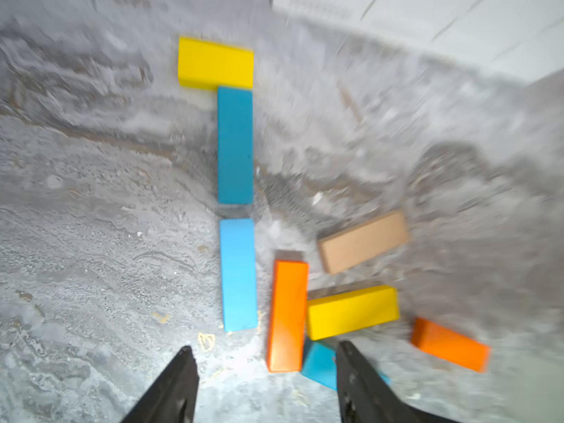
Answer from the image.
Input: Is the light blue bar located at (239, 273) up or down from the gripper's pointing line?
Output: Down.
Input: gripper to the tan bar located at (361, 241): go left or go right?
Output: Right.
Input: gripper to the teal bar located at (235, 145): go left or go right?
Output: Left.
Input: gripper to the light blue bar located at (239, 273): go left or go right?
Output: Left.
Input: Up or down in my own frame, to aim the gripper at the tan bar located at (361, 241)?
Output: Down.
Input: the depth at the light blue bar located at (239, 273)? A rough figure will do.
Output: 20 centimeters.
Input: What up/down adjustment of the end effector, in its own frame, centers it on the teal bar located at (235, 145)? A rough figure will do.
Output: 5 centimeters up.
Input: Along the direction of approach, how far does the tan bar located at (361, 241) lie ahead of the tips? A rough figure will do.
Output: 13 centimeters.
